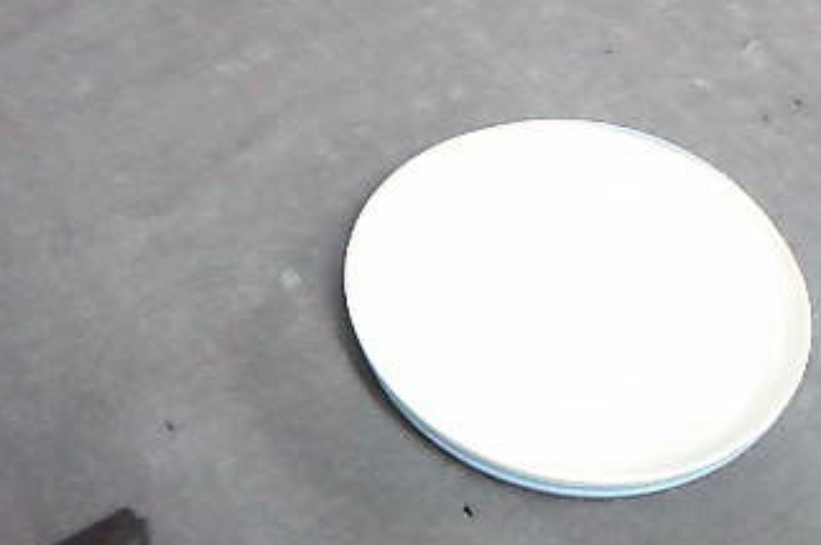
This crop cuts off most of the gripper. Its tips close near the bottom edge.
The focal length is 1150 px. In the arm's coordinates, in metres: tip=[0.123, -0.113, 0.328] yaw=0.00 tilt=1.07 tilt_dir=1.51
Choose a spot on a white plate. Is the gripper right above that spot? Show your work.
White plate: at (577, 306)
Where the gripper would land: below the picture
Gap right in the picture ~ 0.030 m
Gap up in the picture ~ 0.265 m
Picture right, in the arm's axes = (cos(yaw), sin(yaw)) = (cos(0.00), sin(0.00)) = (1.000, 0.000)
Picture up, in the arm's axes = (-sin(yaw), cos(yaw)) = (0.000, 1.000)
Move = gap right * picture right + gap up * picture up = 0.030 * (1.000, 0.000) + 0.265 * (0.000, 1.000) = (0.030, 0.265) m
New position = tip + move = (0.123, -0.113) + (0.030, 0.265) = (0.153, 0.152) m
Distance to move = sqrt(0.030**2 + 0.265**2) = 0.267 m
Lined up (within 0.02 m)? 0.267 >= 0.02, so no
